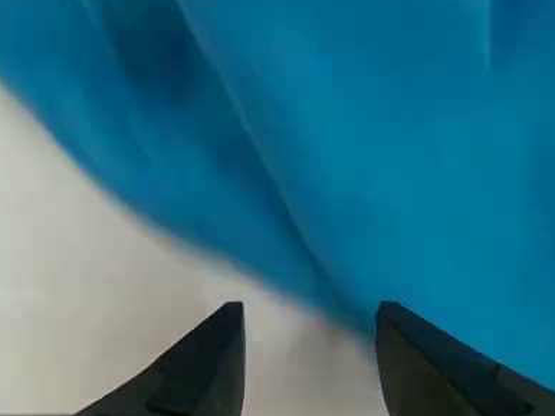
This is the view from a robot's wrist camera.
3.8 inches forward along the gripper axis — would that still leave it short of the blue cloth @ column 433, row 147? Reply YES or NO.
NO.
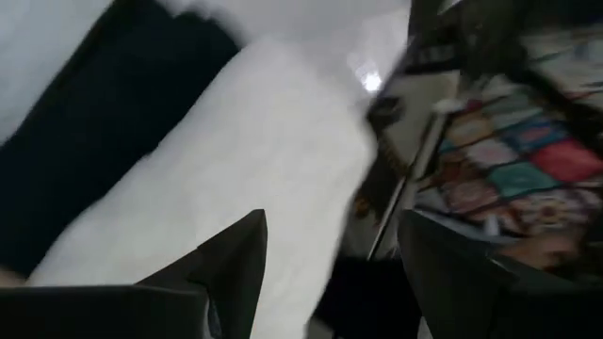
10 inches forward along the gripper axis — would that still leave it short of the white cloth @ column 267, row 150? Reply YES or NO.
NO.
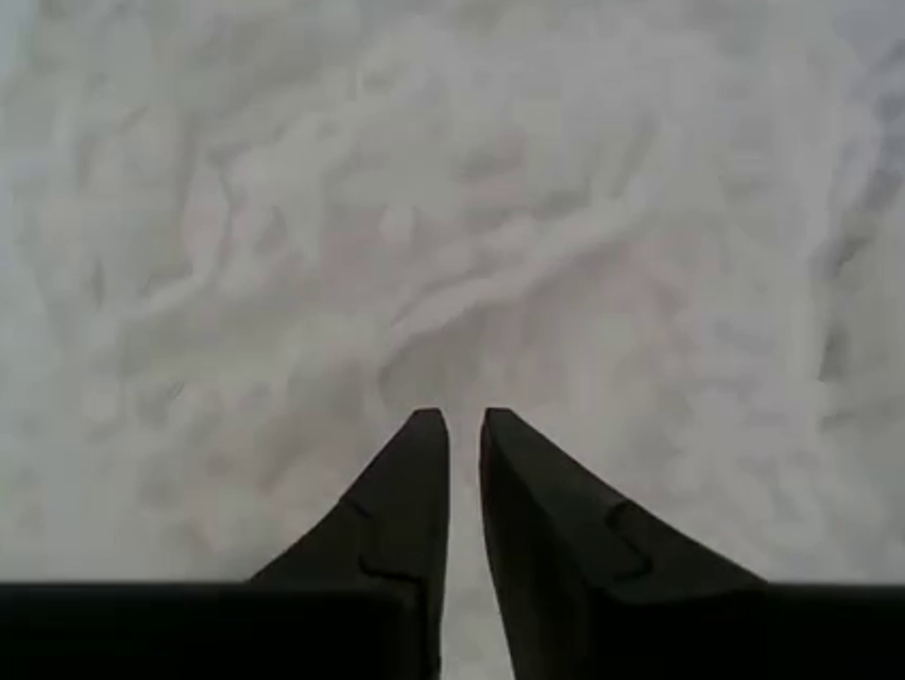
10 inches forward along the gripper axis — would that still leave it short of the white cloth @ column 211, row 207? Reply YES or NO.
NO.
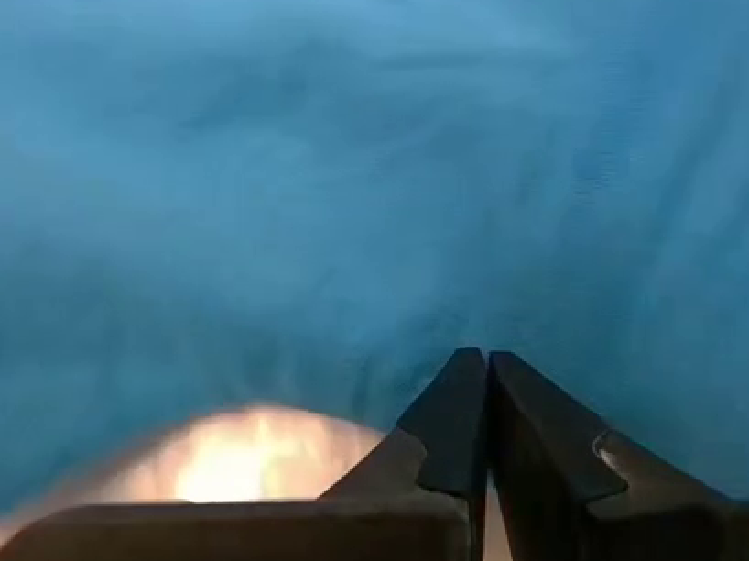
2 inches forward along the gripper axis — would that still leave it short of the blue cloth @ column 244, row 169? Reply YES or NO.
NO.
